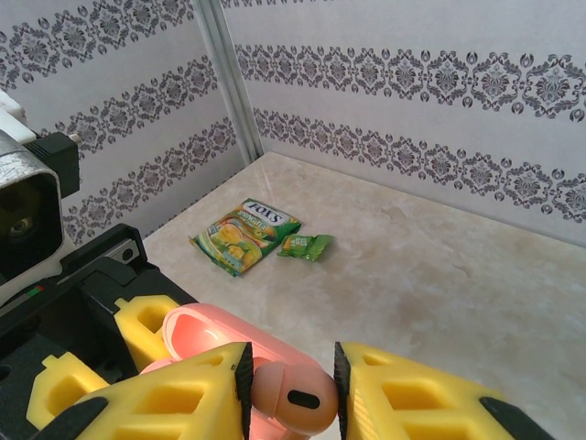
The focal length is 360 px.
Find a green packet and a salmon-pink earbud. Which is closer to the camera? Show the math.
Green packet: at (244, 236), depth ≈ 59.7 cm
Salmon-pink earbud: at (298, 394), depth ≈ 9.1 cm
Comparison: 9.1 < 59.7
Answer: salmon-pink earbud
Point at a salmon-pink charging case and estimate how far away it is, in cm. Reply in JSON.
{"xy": [196, 329], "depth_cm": 11.8}
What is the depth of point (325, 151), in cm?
71.7
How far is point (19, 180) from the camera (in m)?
0.095
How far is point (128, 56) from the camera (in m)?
0.616
